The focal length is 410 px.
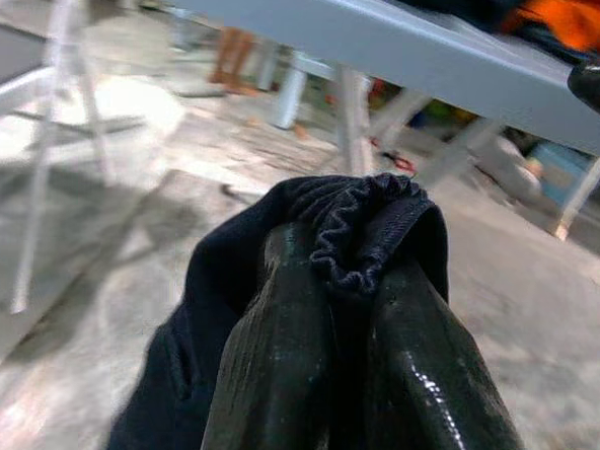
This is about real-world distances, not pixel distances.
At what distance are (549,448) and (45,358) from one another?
108.4 cm

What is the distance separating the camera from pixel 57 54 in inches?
28.35

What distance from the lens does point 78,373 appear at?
2.528 feet

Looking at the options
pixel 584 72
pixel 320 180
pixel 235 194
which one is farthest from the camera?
pixel 235 194

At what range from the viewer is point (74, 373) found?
0.769 metres

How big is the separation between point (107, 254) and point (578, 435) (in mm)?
1192

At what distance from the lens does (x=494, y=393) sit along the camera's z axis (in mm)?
57

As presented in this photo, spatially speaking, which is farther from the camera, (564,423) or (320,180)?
(564,423)

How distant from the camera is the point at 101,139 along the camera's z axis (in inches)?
40.73

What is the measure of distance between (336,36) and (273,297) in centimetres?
26.6

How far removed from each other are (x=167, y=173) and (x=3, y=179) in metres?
0.389

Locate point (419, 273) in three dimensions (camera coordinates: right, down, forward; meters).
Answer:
(0.020, 0.008, 0.069)

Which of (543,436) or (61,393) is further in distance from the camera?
(543,436)

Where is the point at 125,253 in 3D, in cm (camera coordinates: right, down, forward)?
(-41.0, 6.7, 96.8)

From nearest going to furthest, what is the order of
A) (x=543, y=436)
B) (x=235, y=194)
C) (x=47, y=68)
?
(x=47, y=68)
(x=543, y=436)
(x=235, y=194)

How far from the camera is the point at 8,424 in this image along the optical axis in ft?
2.254

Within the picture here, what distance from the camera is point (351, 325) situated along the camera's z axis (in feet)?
0.219

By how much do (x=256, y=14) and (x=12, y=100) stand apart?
60.1cm

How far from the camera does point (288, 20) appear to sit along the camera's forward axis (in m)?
0.284

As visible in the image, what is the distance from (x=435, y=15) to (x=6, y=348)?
88.0cm

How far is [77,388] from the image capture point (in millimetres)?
753

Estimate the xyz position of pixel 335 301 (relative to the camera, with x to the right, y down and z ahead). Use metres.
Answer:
(0.006, 0.012, 0.066)

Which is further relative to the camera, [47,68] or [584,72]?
[47,68]
